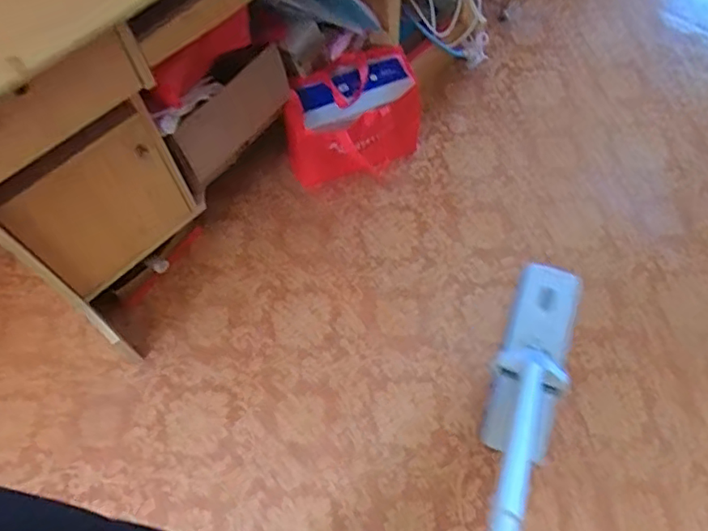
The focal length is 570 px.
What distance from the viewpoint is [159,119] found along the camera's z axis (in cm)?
103.3

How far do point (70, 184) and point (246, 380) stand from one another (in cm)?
51.8

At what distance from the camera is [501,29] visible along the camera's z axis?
5.263ft

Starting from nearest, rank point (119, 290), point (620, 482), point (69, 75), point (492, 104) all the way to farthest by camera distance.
point (69, 75), point (620, 482), point (119, 290), point (492, 104)

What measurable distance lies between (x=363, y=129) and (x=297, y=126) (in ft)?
0.478

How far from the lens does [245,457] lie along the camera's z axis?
1140 millimetres

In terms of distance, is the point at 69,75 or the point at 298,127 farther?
the point at 298,127

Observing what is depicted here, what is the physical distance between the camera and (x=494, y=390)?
1123 millimetres

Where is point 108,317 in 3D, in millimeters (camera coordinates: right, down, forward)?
(-551, 117, 1274)

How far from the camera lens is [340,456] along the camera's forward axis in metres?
1.130

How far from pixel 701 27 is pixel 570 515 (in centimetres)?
137.2

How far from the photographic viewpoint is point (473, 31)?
1430mm

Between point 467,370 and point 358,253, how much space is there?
0.359 meters

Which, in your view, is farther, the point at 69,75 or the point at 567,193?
the point at 567,193

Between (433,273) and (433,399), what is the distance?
284 mm

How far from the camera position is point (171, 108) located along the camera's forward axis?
1026mm

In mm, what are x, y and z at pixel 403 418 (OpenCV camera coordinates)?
(102, 314, 1162)

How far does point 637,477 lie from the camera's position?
1.083 metres

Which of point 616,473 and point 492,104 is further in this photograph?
point 492,104

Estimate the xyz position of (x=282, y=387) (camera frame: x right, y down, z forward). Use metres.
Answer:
(-0.151, 0.257, 1.199)

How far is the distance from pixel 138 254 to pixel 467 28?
0.958m

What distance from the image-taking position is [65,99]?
2.260ft

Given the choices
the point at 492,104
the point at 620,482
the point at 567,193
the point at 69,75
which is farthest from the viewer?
the point at 492,104
